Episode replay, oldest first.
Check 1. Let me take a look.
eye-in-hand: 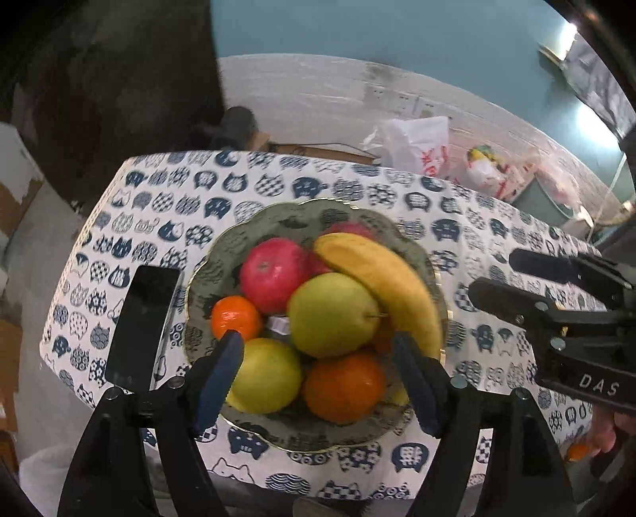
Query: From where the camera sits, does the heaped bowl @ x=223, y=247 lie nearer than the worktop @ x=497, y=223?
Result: Yes.
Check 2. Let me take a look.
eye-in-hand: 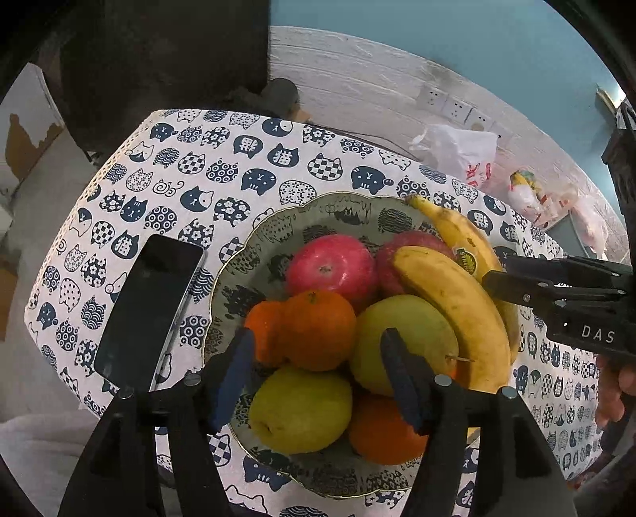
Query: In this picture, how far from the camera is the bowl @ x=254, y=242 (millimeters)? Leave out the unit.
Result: 195
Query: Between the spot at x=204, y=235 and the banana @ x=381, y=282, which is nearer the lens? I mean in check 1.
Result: banana @ x=381, y=282
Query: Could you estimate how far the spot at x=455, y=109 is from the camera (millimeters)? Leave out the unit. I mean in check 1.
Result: 581
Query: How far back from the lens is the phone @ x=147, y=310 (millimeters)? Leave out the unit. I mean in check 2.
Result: 184
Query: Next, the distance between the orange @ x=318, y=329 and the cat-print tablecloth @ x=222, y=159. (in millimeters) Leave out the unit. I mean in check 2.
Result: 250
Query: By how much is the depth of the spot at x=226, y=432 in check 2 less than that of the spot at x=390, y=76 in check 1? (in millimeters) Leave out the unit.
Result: 402
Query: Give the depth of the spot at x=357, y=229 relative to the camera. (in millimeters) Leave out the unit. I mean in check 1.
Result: 225
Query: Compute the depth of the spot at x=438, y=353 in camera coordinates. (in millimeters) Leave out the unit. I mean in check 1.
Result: 153
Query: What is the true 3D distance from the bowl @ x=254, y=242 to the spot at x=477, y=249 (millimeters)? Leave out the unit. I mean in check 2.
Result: 180
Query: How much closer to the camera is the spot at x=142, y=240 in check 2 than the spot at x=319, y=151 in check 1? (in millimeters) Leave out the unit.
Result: 652
